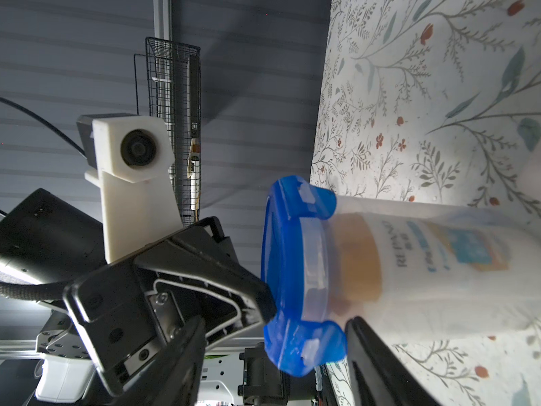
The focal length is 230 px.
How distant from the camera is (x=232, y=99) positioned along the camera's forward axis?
0.58m

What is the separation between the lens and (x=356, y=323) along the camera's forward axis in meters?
0.08

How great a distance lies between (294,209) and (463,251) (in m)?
0.09

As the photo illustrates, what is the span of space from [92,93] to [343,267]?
689 millimetres

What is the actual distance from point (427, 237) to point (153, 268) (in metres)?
0.14

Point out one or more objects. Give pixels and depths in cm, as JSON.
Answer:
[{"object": "jar", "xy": [472, 313], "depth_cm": 11.1}, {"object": "blue lid", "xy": [293, 246], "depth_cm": 9.6}]

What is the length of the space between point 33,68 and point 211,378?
717 millimetres

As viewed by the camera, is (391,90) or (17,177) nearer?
(391,90)

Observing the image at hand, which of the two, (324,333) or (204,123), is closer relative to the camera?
(324,333)

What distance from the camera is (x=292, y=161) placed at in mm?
634

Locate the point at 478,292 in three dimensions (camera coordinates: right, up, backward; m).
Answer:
(0.101, -0.040, -0.108)

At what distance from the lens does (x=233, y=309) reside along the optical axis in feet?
0.36

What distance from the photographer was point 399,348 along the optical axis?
227 mm

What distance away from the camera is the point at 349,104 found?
36.9cm

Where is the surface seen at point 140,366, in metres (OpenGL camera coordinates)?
(-0.074, -0.087, -0.134)

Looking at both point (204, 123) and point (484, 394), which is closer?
point (484, 394)

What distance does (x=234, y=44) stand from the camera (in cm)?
54.2

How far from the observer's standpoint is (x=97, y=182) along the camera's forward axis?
0.428ft
